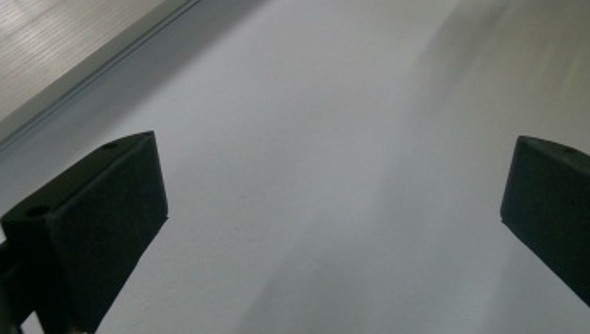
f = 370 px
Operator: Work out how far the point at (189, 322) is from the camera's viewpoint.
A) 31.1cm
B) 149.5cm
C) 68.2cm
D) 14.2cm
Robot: D) 14.2cm
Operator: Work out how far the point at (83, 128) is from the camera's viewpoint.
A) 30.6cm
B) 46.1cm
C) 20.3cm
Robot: C) 20.3cm
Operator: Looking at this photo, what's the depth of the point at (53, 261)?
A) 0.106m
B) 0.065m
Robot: B) 0.065m
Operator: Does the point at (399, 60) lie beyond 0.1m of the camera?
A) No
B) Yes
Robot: B) Yes
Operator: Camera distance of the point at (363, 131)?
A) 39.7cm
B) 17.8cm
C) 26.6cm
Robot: B) 17.8cm
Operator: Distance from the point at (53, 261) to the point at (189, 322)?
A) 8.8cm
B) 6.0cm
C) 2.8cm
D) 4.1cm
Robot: A) 8.8cm
